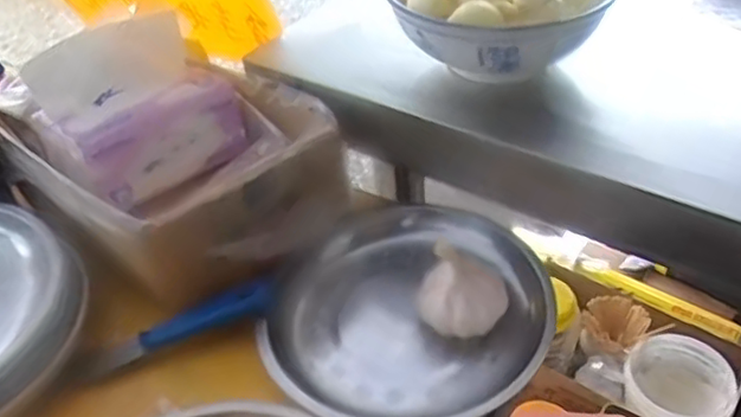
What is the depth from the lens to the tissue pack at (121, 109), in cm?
49.1
